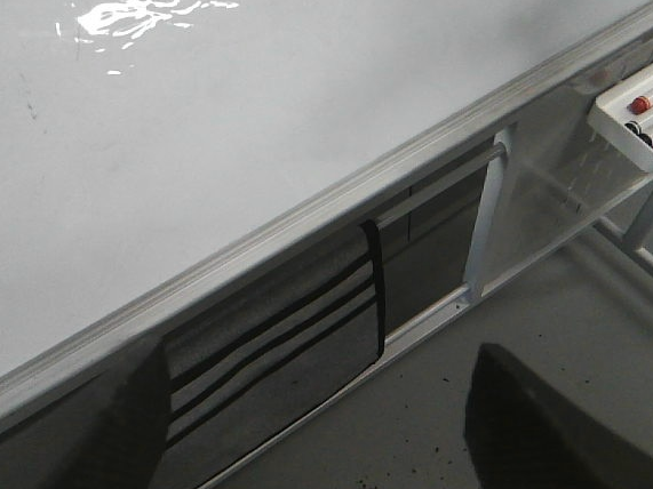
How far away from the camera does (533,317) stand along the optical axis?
115.6 cm

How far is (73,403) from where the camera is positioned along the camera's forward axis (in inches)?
3.31

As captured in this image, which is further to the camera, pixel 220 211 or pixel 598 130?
pixel 598 130

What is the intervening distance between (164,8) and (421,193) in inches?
10.18

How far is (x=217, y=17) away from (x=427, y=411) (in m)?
0.939

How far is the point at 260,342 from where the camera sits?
0.460 m

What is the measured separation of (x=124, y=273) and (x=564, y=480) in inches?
10.12

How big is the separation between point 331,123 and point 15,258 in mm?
175

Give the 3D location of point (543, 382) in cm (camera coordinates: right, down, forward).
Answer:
(3.7, 2.3, 9.7)

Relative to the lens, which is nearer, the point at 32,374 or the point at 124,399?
the point at 124,399

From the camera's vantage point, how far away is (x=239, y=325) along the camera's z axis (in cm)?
42.9

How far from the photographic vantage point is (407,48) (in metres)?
0.320

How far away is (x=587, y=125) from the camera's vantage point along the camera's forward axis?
0.552 m

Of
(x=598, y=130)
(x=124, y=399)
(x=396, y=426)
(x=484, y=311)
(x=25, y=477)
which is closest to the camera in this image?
(x=25, y=477)

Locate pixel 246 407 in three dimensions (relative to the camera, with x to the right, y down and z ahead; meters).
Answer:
(-0.074, 0.150, 0.530)

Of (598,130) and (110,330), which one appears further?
(598,130)

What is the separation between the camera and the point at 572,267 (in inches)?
47.41

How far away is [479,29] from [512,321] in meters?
0.914

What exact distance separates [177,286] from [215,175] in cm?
6.4

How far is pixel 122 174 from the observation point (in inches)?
11.01

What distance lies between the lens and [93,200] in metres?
0.278

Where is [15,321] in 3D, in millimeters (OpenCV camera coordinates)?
(-153, 38, 281)

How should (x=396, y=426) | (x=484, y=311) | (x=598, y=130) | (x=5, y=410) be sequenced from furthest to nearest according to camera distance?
(x=484, y=311) → (x=396, y=426) → (x=598, y=130) → (x=5, y=410)
